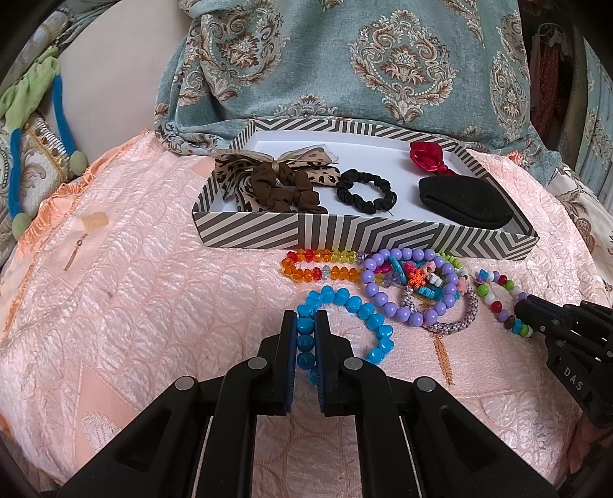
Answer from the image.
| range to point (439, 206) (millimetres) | 211 |
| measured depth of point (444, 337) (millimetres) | 129 |
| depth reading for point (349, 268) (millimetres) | 170 |
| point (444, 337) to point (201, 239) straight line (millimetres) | 198 |
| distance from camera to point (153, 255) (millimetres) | 162 |
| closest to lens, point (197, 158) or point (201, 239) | point (201, 239) |
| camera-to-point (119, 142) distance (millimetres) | 418 |
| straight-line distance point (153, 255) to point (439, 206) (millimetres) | 271 |
